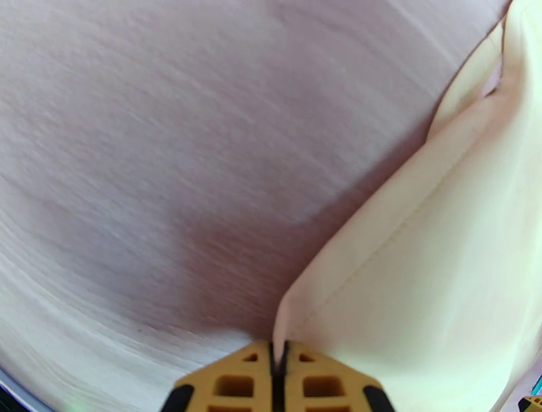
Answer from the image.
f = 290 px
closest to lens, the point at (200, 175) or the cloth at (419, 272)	the point at (200, 175)
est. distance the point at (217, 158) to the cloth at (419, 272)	9.2 cm
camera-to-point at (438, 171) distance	10.1 cm
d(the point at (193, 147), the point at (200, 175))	0.9 cm
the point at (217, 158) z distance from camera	8.8 cm
